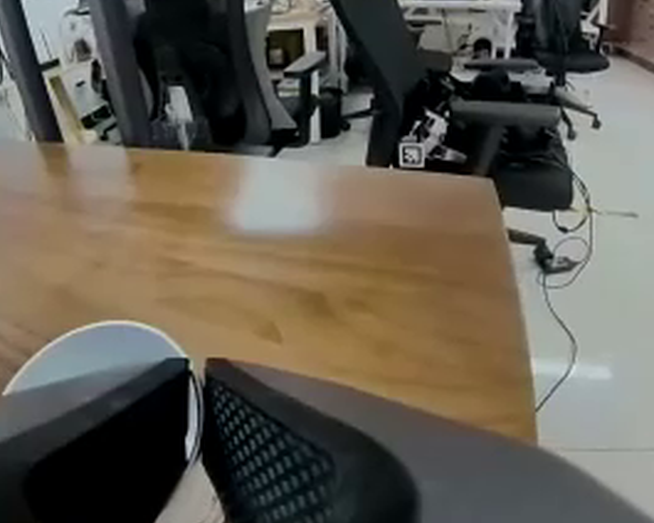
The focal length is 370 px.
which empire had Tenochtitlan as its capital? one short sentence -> Tenochtitlan was the capital of the Aztec Empire.
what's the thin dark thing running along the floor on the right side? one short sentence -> It's a cable lying on the floor.
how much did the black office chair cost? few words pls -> Can't tell from the photo.
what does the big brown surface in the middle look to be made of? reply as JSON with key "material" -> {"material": "wood"}
What distance is the surface at (346,191) from the camera at? Measure in cm. Just the number. -> 35.9
The surface at (494,28) to the tabletop at pixel (159,223), how far? Measure in cm. Just the number. -> 297.7
